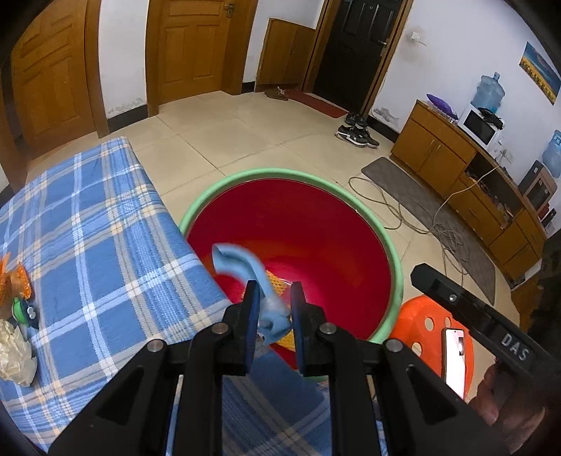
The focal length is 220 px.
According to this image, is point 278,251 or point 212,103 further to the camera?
point 212,103

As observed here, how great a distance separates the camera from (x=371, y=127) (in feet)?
6.624

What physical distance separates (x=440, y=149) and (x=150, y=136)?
2067 mm

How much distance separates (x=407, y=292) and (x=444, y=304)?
90.4 centimetres

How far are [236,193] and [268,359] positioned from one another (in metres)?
0.195

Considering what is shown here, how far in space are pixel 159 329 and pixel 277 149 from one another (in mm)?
1318

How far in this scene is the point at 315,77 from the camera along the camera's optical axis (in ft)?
7.278

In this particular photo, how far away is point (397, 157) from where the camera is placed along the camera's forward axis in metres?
1.520

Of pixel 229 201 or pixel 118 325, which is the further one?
pixel 229 201

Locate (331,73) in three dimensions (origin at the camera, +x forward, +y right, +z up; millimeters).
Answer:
(2045, 649, 1930)

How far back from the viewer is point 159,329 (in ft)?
0.409

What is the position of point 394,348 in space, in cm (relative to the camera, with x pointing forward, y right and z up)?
(6.1, 4.2, -4.2)

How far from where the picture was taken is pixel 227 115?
149.9 centimetres

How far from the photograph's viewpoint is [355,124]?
184.9cm

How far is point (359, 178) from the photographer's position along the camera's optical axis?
1.285 metres

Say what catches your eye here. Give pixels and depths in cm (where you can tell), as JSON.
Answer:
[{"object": "blurred light blue curved scrap", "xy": [242, 266], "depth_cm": 12.9}, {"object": "cabinet", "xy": [455, 172], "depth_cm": 114.3}, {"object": "blue plaid tablecloth", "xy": [87, 228]}]

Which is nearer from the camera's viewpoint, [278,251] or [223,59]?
[278,251]

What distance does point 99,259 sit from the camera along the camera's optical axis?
14.1 cm
